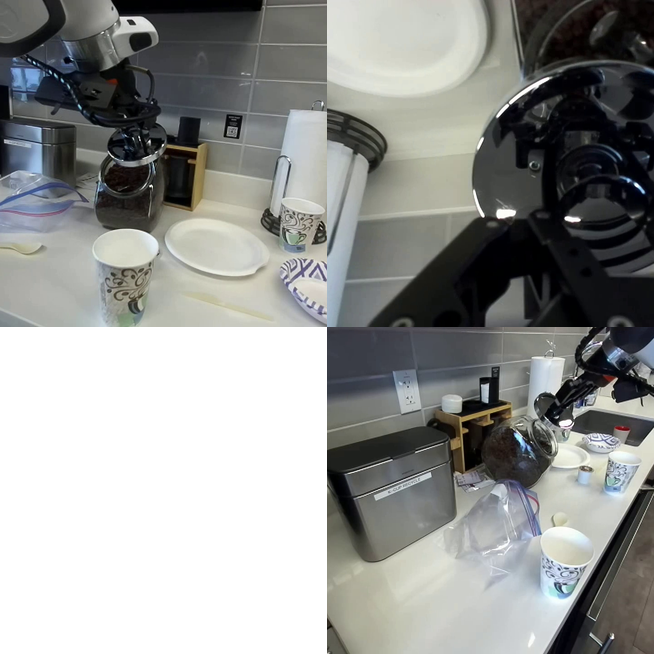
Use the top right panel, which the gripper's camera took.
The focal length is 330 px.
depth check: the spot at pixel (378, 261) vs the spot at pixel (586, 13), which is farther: Given the spot at pixel (378, 261) and the spot at pixel (586, 13), the farther one from the lens is the spot at pixel (378, 261).
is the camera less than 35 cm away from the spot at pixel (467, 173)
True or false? false
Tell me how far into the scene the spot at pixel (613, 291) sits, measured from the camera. The image puts the spot at pixel (613, 291) at a depth of 7.4 cm.
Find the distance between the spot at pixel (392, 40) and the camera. The image puts the spot at pixel (392, 40) at a depth of 38.1 cm.
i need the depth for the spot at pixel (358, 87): The distance from the camera to the spot at pixel (358, 87) comes out to 43.4 cm.
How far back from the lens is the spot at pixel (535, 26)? The z-distance from the camera to the spot at pixel (535, 26) is 24.0 cm.
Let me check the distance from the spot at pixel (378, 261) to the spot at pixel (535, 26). Measured point to point, the spot at pixel (378, 261) and the spot at pixel (535, 26) are 47.7 cm apart.
